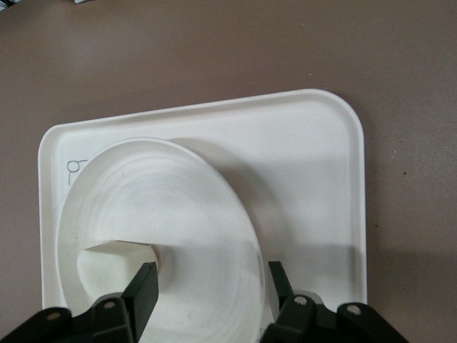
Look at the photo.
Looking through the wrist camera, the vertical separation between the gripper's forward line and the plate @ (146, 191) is 1.4 inches up.
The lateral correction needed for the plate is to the left.
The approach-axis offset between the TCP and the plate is 3.2 inches.
